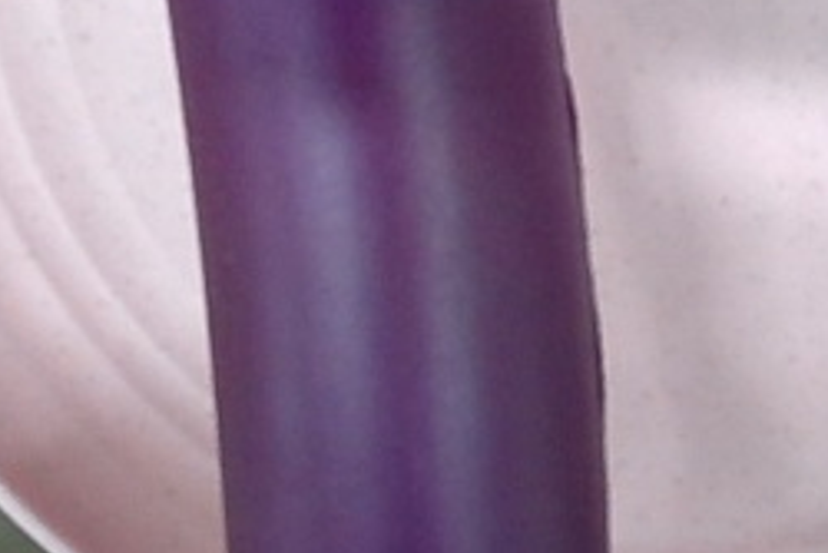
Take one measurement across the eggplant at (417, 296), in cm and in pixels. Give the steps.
Actual size ≈ 3.5 cm
Edge pixels: (210, 309), (590, 286)
Size in the image = √((590 - 210)² + (309 - 286)²) = 381 px
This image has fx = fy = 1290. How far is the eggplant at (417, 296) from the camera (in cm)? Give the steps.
Distance = focal length · actual size / size in the image = 1290 · 3.5 / 381 = 11.9 cm
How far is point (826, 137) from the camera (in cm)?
15.0
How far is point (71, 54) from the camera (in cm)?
15.5
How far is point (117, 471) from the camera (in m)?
0.165
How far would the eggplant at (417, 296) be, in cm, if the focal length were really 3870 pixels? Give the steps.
Distance = focal length · actual size / size in the image = 3870 · 3.5 / 381 = 35.6 cm
